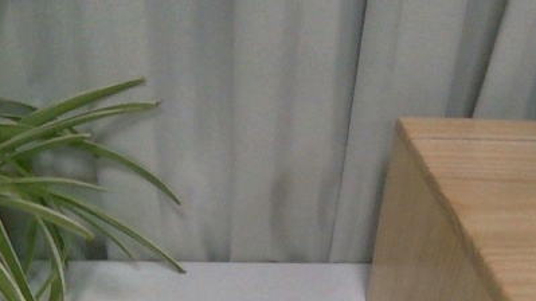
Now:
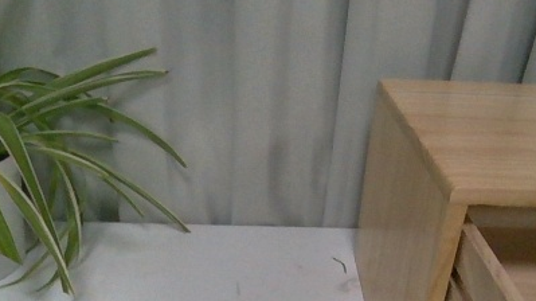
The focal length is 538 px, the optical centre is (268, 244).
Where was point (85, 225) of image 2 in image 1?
[70, 267]
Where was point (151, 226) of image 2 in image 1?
[142, 265]
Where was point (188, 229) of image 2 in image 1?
[183, 268]
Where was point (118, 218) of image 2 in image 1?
[107, 256]
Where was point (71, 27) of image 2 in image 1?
[48, 54]
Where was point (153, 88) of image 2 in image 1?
[143, 120]
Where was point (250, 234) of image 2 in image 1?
[250, 272]
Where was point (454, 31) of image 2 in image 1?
[481, 59]
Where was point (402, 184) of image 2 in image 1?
[433, 258]
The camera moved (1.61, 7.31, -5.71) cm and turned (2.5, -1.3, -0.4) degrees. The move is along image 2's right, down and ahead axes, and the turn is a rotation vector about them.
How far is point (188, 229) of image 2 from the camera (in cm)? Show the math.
In image 1: (183, 268)
Lens distortion: small
Without the rotation = (183, 268) rotated by (-2.5, 1.3, 0.4) degrees = (195, 291)
Disparity in y = 291 - 229 = 62 px
Pixels from centre = 291 - 244 = 47 px
Depth = (focal length * move down - pixels from centre * move ahead) / disparity = (538 * 7.31 - 47 * (-5.71)) / 62 = (3932.78 - (-268.37)) / 62 = 4201.15 / 62 = 67.8 cm
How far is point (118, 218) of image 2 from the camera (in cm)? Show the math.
In image 1: (107, 256)
Lens distortion: small
Without the rotation = (107, 256) rotated by (-2.5, 1.3, 0.4) degrees = (120, 278)
Disparity in y = 278 - 218 = 60 px
Pixels from centre = 278 - 244 = 34 px
Depth = (focal length * move down - pixels from centre * move ahead) / disparity = (538 * 7.31 - 34 * (-5.71)) / 60 = (3932.78 - (-194.14)) / 60 = 4126.92 / 60 = 68.8 cm
